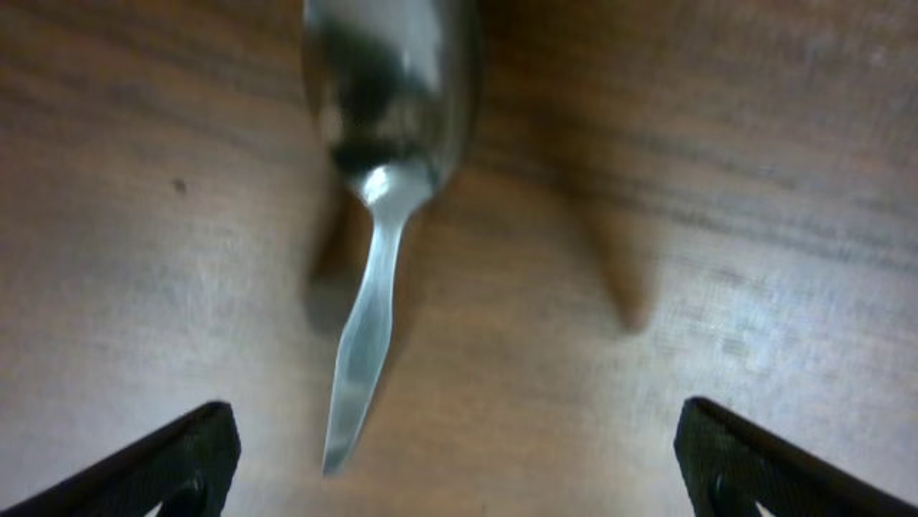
end effector to the metal spoon axial: 0.01 m.
sideways alignment to the metal spoon: Left 0.01 m.
Up/down (gripper camera) from the tool axis to the metal spoon: Up.
